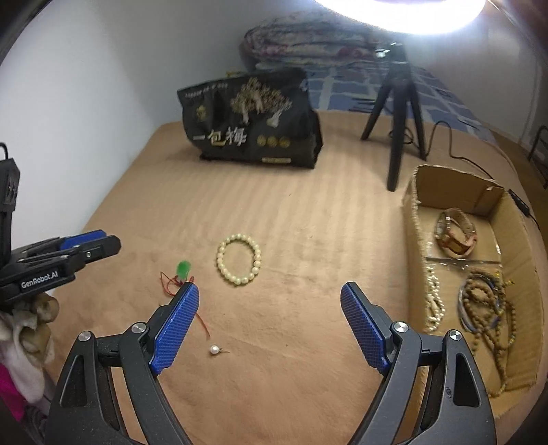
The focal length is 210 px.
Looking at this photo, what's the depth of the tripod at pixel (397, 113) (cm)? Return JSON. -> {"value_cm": 20.1}
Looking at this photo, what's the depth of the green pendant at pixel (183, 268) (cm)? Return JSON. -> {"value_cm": 24.1}
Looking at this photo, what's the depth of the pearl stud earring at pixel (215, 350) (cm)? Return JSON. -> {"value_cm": 17.3}
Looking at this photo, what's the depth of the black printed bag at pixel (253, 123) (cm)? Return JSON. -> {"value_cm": 28.3}
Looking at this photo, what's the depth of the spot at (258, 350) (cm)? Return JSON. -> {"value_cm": 17.1}
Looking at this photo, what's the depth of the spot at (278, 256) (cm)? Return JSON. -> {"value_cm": 22.7}
